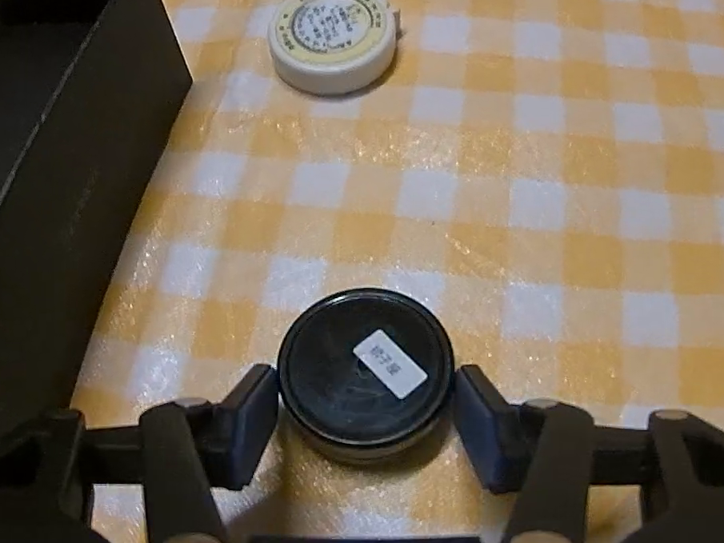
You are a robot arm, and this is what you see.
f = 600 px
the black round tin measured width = 1.7 inches
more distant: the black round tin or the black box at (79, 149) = the black box
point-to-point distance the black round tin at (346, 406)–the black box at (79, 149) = 4.5 inches
